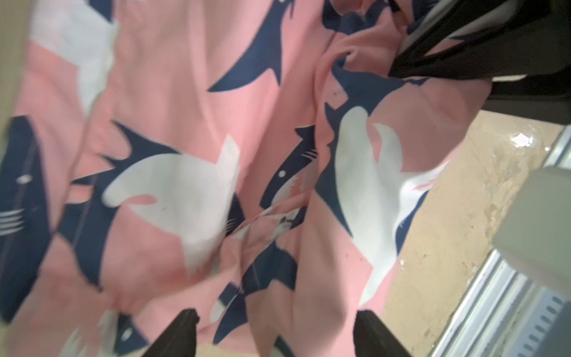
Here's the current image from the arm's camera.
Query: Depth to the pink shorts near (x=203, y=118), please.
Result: 12.0 centimeters
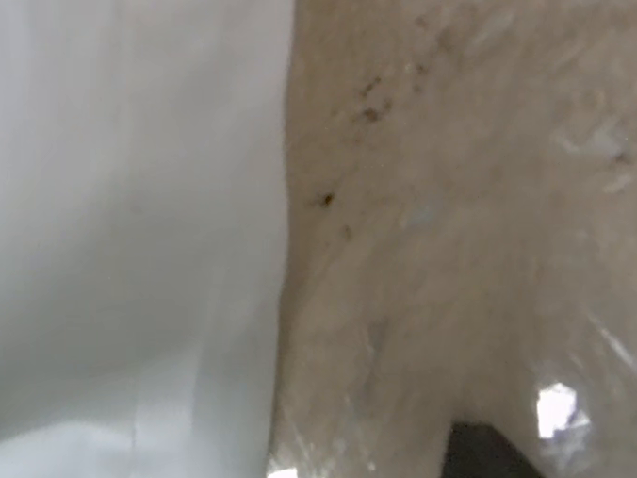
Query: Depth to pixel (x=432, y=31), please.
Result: 9.3 centimeters
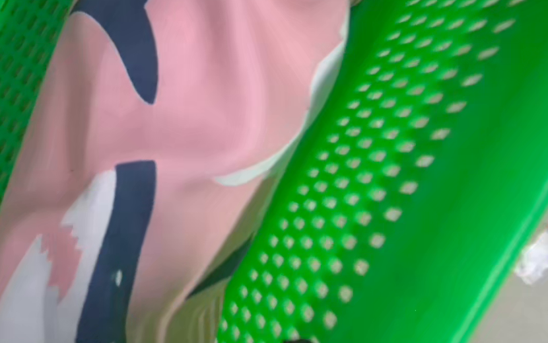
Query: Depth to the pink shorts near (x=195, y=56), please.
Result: 10.4 centimeters
